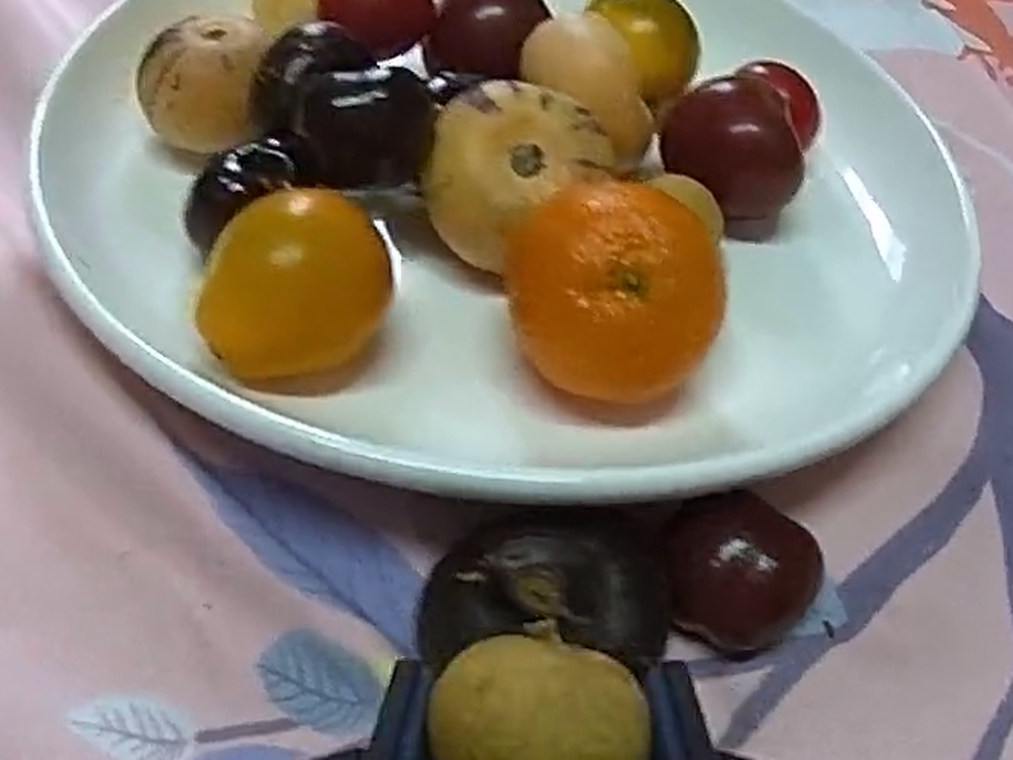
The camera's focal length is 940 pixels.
- What's the actual width across the dark red fruit at (743, 562)?
A. 53 millimeters B. 31 millimeters
- B
- How far into the scene is the dark red fruit at (743, 562), counting from the camera?
A. 172 millimeters B. 349 millimeters C. 85 millimeters
- A
- how far the white plate at (853, 301) from the dark red fruit at (743, 562)
A. 179 millimeters B. 102 millimeters
- B
